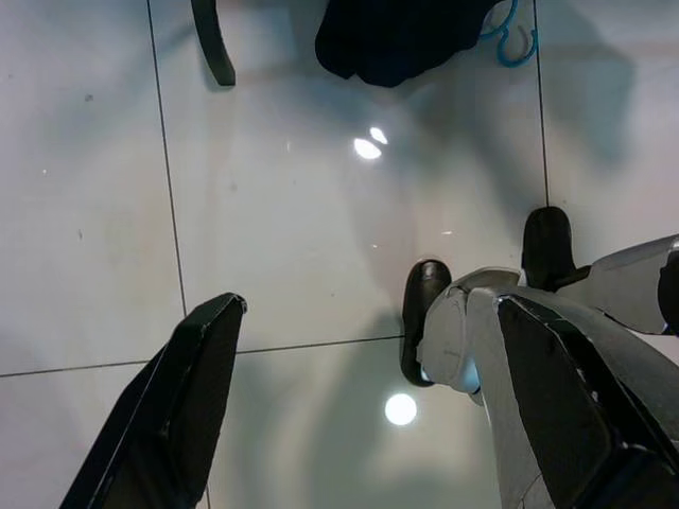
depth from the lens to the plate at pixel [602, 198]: no plate visible
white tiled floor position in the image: [286, 232]
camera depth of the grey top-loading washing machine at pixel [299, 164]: grey top-loading washing machine not visible
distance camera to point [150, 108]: 55.9 cm
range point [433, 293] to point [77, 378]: 50.4 cm
